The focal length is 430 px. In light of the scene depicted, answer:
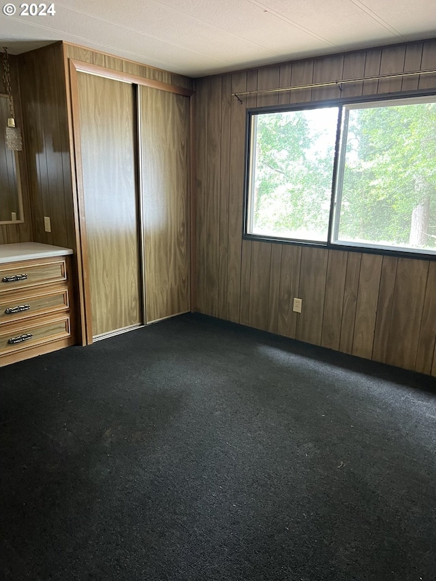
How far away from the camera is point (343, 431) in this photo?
7.84ft

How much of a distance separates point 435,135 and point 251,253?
1749mm

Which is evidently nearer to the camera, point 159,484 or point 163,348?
point 159,484

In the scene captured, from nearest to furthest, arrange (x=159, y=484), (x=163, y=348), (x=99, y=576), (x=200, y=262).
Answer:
(x=99, y=576), (x=159, y=484), (x=163, y=348), (x=200, y=262)

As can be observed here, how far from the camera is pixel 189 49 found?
10.3 ft

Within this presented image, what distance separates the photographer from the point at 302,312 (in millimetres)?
3709

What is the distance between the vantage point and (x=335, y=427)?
243 cm

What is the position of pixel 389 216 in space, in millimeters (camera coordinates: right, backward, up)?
(1251, -3115, 537)

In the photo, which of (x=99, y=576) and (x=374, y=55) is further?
(x=374, y=55)

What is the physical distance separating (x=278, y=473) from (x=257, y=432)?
0.34 m

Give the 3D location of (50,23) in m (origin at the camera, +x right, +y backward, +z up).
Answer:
(-1.05, -2.67, 1.67)

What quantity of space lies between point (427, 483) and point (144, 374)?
73.4 inches

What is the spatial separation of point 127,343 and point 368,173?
2.37m

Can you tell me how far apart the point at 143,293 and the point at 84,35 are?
6.89ft

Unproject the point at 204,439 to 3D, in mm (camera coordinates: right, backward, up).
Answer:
(-71, -2293, -802)

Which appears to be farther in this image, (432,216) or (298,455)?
(432,216)

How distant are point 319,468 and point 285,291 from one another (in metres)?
1.92

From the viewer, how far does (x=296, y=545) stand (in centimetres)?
164

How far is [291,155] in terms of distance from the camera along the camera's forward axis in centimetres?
358

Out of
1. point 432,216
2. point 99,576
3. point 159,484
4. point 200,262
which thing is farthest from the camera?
point 200,262

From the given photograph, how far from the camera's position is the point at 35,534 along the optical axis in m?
1.67

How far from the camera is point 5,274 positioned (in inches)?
120

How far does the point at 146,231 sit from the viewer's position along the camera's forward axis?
3.96 metres
